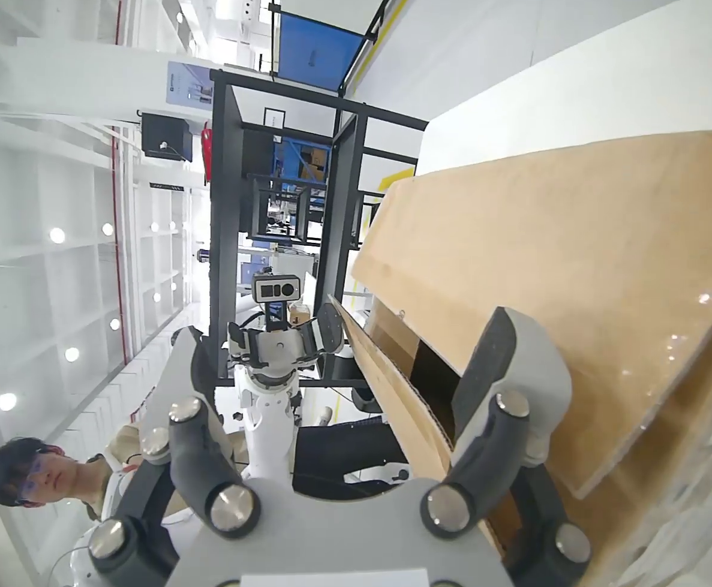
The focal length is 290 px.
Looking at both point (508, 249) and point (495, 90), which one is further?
point (495, 90)

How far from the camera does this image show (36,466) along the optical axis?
0.701 meters

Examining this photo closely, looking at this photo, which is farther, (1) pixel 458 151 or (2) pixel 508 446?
(1) pixel 458 151

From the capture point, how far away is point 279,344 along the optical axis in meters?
0.360

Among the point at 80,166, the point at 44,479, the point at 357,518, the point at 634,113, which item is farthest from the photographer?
the point at 80,166

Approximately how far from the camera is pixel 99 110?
8.921ft

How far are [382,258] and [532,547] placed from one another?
242 millimetres

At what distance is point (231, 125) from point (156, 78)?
3.135 meters

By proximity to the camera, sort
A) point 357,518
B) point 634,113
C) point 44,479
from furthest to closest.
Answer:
point 44,479, point 634,113, point 357,518

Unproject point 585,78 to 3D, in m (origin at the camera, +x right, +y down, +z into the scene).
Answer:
(0.233, -0.218, 0.274)

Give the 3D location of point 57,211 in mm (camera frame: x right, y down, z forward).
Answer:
(-3809, -1047, 3461)

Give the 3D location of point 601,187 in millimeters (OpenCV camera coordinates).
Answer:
(101, -43, 114)

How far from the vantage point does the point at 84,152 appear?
12.060 feet

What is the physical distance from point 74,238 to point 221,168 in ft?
15.359

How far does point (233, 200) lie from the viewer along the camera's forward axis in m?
0.818

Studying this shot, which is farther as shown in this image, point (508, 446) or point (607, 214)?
point (607, 214)

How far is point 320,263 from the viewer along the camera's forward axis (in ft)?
3.422

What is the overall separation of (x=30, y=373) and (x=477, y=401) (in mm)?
5027

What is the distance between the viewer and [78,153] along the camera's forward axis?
141.67 inches

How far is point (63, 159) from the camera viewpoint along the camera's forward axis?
344.3cm

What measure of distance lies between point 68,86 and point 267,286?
4.019 meters

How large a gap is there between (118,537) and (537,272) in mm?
157

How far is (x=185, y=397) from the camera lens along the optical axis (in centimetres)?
8.0
